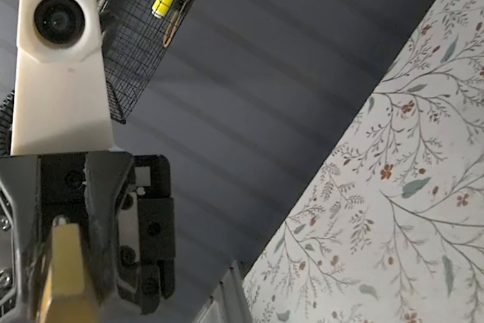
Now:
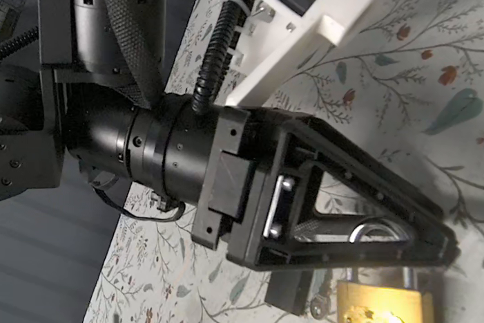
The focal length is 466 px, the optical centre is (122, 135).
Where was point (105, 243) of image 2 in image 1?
[291, 185]
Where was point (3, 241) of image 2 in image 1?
[176, 157]
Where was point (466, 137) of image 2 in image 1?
out of view
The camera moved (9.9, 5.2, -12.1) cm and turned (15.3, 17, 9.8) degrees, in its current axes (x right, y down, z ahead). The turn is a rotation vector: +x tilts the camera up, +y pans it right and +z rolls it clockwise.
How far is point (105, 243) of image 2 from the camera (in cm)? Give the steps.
In image 1: (291, 185)
Lens distortion: small, but non-square pixels can throw off triangulation
Estimated depth ≈ 82.6 cm
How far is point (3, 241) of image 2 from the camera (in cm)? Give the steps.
In image 1: (176, 157)
Lens distortion: small, but non-square pixels can throw off triangulation
Estimated depth ≈ 78.7 cm
